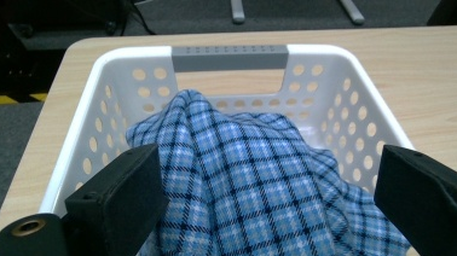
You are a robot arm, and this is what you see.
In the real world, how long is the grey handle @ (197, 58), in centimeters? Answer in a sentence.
Based on the photo, the length of the grey handle @ (197, 58) is estimated at 7.8 centimeters.
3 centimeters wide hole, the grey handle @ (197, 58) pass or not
yes
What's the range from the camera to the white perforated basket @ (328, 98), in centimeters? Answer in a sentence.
Relative to the camera, the white perforated basket @ (328, 98) sits at a depth of 20.7 centimeters.
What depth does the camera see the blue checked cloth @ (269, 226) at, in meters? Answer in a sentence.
In this image, the depth of the blue checked cloth @ (269, 226) is roughly 0.095 meters.
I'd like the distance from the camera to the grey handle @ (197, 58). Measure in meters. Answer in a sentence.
The grey handle @ (197, 58) is at a depth of 0.176 meters.
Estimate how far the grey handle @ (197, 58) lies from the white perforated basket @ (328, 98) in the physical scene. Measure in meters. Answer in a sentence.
The Euclidean distance from the white perforated basket @ (328, 98) to the grey handle @ (197, 58) measures 0.105 meters.
